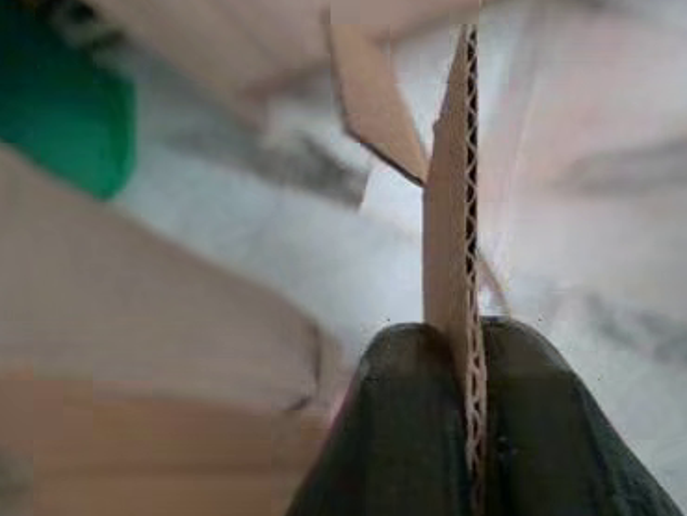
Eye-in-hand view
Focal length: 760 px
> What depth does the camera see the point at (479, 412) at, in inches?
Looks like 2.8 in.
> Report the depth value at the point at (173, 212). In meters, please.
Depth: 0.890 m.
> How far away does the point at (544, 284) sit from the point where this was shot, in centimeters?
68.5 cm or so.
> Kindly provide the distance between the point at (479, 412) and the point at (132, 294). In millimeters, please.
~328 mm
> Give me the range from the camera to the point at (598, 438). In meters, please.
Looks like 0.064 m.
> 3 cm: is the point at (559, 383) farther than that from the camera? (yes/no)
Yes.
